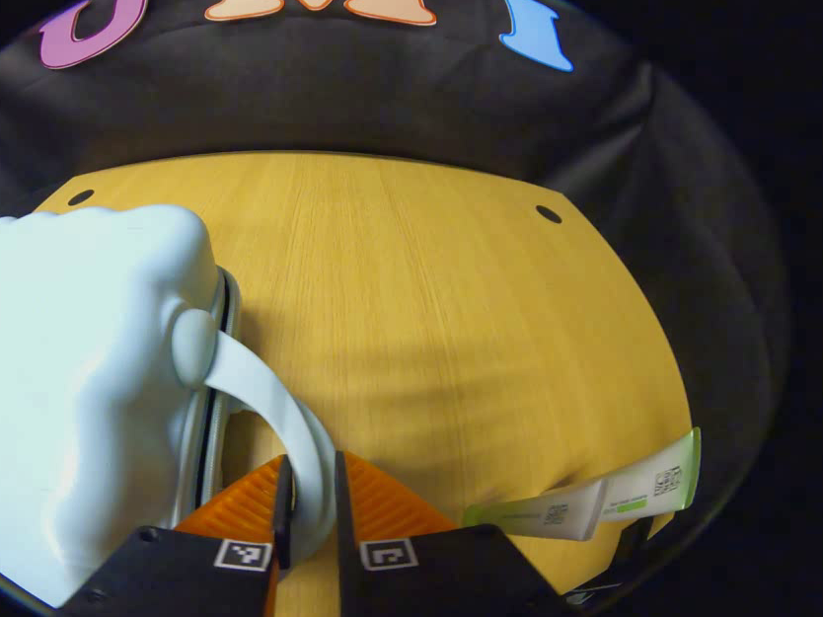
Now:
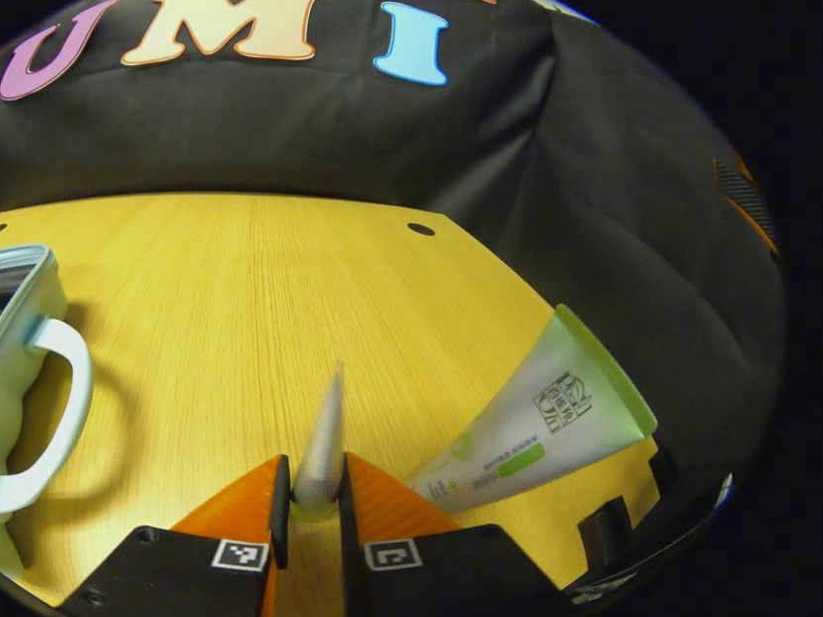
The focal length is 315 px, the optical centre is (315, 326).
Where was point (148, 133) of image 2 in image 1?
[255, 90]
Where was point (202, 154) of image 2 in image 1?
[321, 114]
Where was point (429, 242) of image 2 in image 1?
[555, 230]
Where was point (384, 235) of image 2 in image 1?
[512, 217]
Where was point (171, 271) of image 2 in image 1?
[328, 264]
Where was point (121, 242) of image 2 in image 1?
[255, 219]
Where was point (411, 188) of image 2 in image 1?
[534, 164]
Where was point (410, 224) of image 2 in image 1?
[538, 207]
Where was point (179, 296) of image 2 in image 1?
[348, 298]
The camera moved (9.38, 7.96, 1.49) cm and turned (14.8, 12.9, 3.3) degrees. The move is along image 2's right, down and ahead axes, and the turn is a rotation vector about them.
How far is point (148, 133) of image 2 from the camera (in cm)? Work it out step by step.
Match in image 1: (255, 90)
Lens distortion: too large to triangulate
Estimated depth ~ 40.7 cm
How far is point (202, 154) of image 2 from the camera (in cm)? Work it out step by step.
Match in image 1: (321, 114)
Lens distortion: too large to triangulate
Estimated depth ~ 46.8 cm
